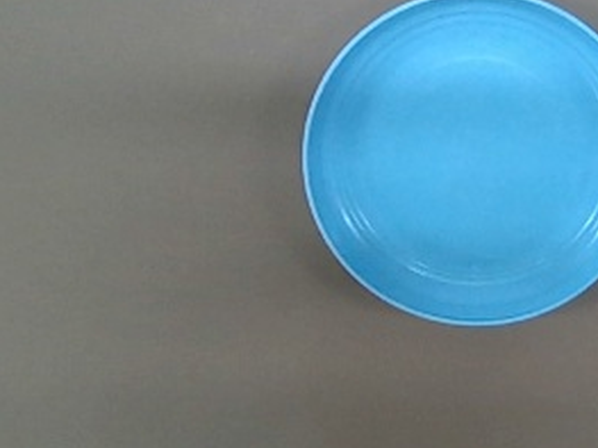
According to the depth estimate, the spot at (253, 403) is 0.59 metres from the camera.
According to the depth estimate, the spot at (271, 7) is 0.50 metres from the camera.
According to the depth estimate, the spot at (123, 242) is 0.57 metres from the camera.
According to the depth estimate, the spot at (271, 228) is 0.55 metres from the camera.
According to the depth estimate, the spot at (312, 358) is 0.57 metres from the camera.
